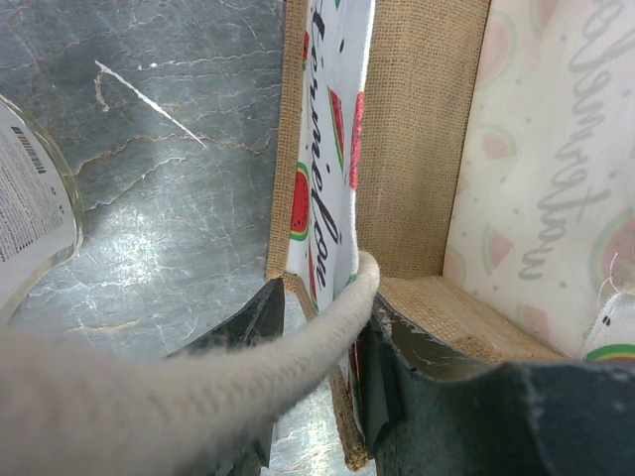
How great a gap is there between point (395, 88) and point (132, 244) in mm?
185

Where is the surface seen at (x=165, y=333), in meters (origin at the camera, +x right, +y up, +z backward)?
(-0.101, -0.062, -0.247)

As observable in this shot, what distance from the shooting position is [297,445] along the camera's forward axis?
29.8 cm

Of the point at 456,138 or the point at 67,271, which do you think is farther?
the point at 456,138

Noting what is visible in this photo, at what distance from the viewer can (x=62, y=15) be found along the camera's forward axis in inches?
7.49

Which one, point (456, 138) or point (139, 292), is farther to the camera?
point (456, 138)

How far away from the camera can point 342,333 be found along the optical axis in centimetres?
8.9

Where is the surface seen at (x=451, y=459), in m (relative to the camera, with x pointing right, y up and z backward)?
(0.016, -0.028, -0.048)

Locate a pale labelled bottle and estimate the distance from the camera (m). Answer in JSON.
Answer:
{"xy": [30, 228], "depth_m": 0.142}

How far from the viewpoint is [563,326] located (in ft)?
0.616

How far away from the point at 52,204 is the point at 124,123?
6.4cm

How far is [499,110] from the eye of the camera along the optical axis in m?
0.233

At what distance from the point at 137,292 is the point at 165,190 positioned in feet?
0.214

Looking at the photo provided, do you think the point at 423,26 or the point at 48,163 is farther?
the point at 423,26

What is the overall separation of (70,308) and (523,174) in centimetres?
27.5

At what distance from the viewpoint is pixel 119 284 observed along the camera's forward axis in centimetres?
23.2

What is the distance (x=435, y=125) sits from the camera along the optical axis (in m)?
0.253

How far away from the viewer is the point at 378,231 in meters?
0.263
